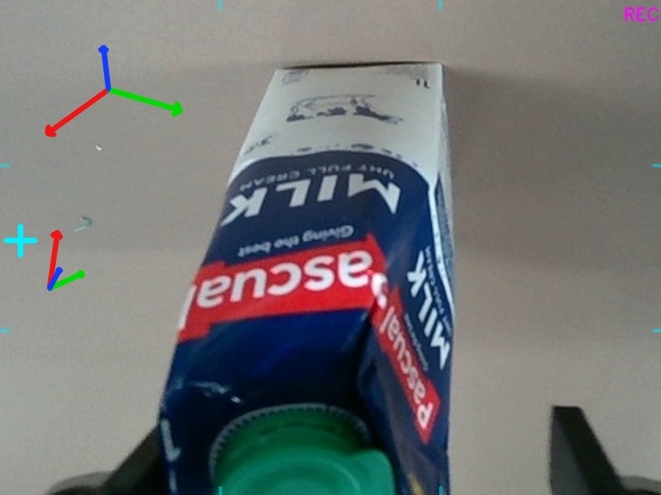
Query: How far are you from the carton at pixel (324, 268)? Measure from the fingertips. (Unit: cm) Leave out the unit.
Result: 6.4
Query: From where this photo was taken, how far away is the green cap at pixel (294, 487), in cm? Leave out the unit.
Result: 11.1
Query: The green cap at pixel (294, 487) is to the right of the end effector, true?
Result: No.
